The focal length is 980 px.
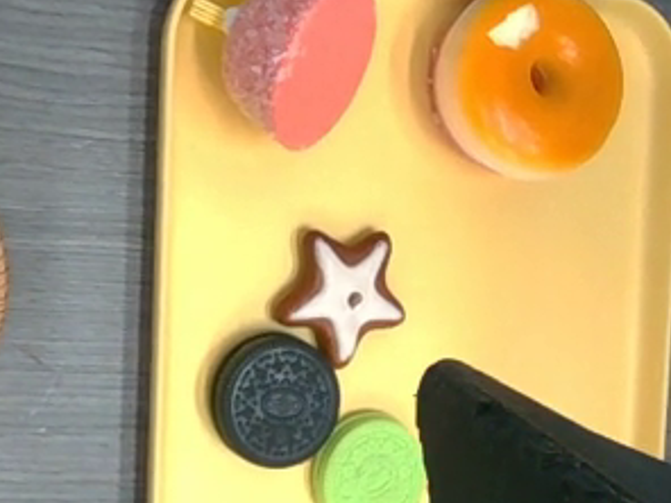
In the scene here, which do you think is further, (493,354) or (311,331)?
(493,354)

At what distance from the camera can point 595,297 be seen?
41.9cm

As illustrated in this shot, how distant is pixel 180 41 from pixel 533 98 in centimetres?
12.4

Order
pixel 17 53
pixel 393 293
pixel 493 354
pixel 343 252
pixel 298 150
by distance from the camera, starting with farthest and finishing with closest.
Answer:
pixel 493 354
pixel 393 293
pixel 343 252
pixel 298 150
pixel 17 53

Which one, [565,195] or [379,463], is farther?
[565,195]

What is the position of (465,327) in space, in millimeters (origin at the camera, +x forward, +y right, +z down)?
(388, 47, 29)

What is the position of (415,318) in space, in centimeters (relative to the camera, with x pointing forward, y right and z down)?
(37.5, 2.8, 2.5)

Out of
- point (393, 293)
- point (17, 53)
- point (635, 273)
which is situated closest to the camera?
point (17, 53)

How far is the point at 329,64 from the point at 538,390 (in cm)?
16.9

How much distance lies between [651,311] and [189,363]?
8.00 inches

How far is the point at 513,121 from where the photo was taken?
0.35 metres

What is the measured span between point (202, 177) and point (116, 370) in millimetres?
71

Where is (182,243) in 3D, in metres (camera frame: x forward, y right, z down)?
(0.325, -0.051, -0.003)

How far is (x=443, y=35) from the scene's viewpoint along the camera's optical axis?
37.3 cm

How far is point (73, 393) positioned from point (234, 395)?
5.3 cm

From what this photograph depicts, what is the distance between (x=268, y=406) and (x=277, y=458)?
1.9 centimetres

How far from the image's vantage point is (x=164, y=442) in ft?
1.07

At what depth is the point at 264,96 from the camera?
29.6cm

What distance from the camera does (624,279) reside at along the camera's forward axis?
1.398 ft

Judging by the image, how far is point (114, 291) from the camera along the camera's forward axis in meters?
0.32

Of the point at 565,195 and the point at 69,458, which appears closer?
the point at 69,458

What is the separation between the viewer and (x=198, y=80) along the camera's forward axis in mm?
324

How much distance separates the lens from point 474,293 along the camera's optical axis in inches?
15.32
